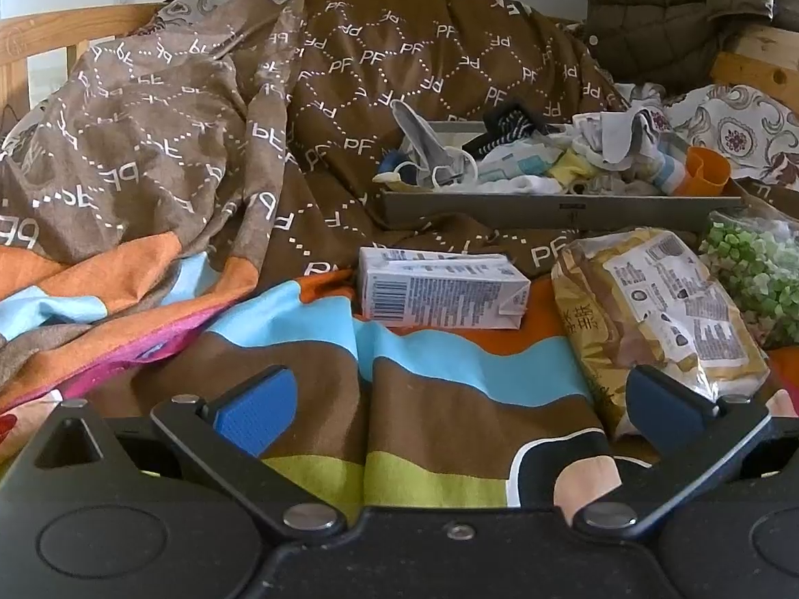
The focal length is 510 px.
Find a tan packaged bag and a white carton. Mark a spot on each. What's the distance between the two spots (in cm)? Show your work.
Tan packaged bag: at (635, 297), depth: about 31.0 cm
White carton: at (407, 288), depth: about 32.2 cm
Gap in the image plane: about 14.4 cm
Depth gap = 32.2 - 31.0 = 1.2 cm
Straight-line distance = sqrt(gap in the image plane^2 + depth gap^2) = sqrt(14.4^2 + 1.2^2) = 14.4 cm
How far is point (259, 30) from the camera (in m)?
0.711
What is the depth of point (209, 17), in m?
0.701
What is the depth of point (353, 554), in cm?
5.3
